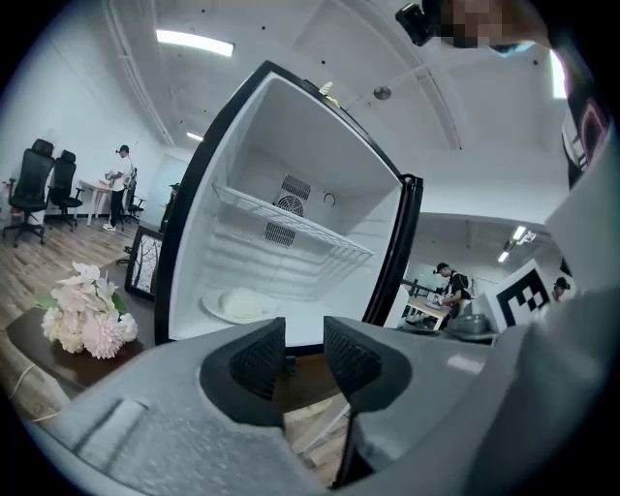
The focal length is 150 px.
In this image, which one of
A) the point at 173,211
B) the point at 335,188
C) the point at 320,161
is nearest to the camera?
the point at 173,211

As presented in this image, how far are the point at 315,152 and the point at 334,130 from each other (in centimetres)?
8.4

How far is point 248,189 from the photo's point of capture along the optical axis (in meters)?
0.348

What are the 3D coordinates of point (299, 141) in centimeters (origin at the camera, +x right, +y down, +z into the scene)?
(-1.9, -23.4, 28.5)

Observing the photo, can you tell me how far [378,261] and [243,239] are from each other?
0.344 meters

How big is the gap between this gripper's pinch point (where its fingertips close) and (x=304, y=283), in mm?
373

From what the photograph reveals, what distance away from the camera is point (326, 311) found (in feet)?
1.360

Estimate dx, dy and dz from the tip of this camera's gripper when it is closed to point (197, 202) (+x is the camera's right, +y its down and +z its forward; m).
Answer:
(-0.134, -0.103, 0.029)

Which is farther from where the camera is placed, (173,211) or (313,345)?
(313,345)

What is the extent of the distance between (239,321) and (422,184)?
0.511 meters

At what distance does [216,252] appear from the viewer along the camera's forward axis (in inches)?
13.13

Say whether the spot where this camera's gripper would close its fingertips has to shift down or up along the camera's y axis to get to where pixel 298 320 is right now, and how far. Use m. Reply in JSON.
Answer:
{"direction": "down", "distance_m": 0.120}

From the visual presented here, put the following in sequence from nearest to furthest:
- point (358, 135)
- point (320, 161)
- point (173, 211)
point (173, 211) → point (358, 135) → point (320, 161)

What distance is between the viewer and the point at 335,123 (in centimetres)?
21.7

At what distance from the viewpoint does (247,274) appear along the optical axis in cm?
38.2

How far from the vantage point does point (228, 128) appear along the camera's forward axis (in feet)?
0.449

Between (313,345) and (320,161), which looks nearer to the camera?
(313,345)

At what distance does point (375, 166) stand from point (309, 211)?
0.741 ft

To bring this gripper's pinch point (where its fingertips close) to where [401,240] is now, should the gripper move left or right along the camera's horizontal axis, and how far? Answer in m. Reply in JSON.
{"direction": "right", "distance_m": 0.213}

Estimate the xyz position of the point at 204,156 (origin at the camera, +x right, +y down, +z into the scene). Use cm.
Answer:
(-11.9, -10.5, 13.2)

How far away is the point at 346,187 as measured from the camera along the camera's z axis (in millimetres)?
419

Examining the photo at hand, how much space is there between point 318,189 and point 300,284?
31.2 cm

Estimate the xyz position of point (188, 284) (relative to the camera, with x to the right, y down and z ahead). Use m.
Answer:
(-0.192, 0.060, 0.193)

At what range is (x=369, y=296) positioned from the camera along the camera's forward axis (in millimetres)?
327

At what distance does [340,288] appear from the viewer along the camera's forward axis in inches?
15.90

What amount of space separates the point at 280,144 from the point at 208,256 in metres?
0.324
